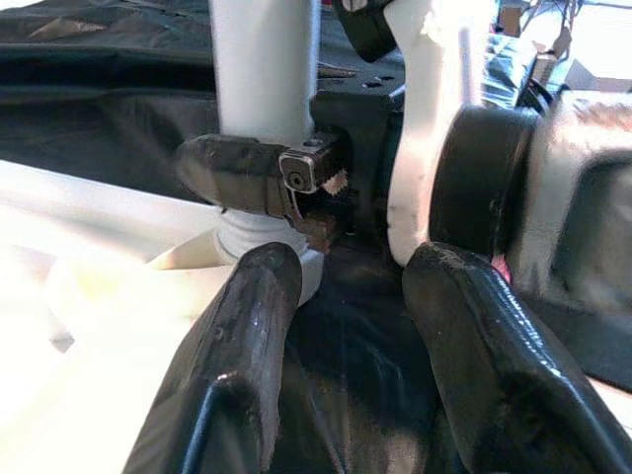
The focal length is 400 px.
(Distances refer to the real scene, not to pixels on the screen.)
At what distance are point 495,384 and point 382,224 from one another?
6.2 centimetres

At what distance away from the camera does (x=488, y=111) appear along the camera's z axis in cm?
10.1

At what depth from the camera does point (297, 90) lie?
0.126m

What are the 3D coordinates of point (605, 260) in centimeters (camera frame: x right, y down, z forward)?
(5.7, 0.5, 8.0)

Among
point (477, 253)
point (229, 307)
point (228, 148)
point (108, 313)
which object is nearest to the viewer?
point (229, 307)

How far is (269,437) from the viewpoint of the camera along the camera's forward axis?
66mm

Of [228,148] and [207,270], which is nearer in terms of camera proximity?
[228,148]

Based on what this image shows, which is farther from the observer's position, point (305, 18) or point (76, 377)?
point (76, 377)

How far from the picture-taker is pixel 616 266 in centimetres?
7.8

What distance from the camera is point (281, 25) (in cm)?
11.4

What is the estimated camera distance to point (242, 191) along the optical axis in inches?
5.00

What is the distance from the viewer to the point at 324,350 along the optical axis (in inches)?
7.13

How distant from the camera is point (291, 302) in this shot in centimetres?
9.5

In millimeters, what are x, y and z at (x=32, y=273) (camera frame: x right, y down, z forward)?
(-137, 18, 190)

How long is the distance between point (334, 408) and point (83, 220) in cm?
17.0

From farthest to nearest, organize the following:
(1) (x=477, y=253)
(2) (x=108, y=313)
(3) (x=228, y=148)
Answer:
(2) (x=108, y=313), (3) (x=228, y=148), (1) (x=477, y=253)

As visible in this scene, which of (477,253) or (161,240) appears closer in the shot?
(477,253)

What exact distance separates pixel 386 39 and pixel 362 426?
0.451 ft

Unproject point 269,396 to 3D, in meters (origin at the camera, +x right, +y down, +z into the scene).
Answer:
(-0.008, 0.025, 0.063)

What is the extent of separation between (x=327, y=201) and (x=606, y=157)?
0.070 m

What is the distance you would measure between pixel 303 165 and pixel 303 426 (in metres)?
0.108

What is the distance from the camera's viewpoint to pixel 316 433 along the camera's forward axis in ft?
0.512

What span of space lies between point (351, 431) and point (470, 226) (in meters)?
0.103
